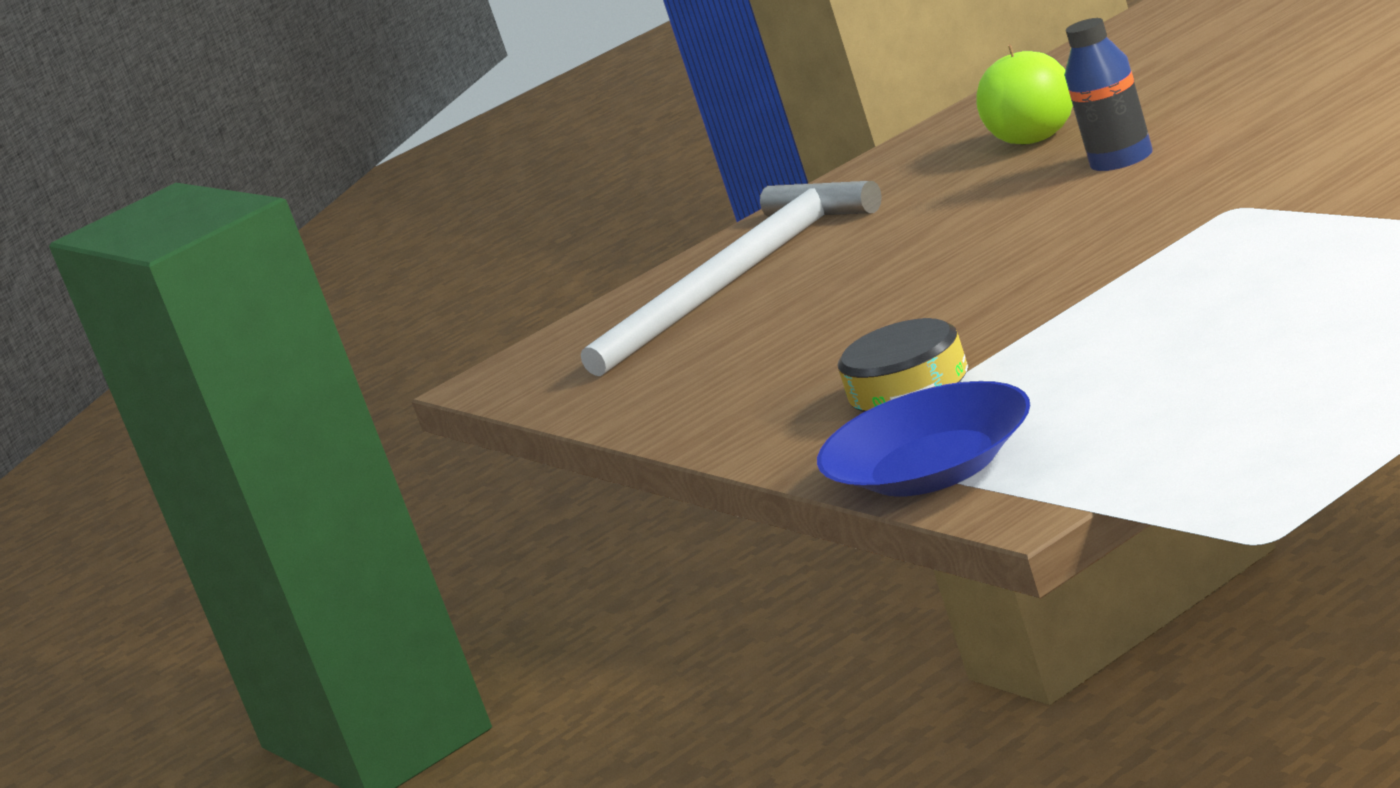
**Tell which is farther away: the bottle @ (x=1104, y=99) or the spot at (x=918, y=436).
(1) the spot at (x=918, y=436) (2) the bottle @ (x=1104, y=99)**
2

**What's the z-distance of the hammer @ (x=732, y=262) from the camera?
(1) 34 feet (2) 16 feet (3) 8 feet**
3

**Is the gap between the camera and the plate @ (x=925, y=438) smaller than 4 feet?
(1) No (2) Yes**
1

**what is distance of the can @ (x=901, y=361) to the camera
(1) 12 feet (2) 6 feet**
2

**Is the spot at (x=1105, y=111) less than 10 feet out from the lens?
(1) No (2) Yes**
2

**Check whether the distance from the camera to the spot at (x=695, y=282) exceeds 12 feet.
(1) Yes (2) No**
2

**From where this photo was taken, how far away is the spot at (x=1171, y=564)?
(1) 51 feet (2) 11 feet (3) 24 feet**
2

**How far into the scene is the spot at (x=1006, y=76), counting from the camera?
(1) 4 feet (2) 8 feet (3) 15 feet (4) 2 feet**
2

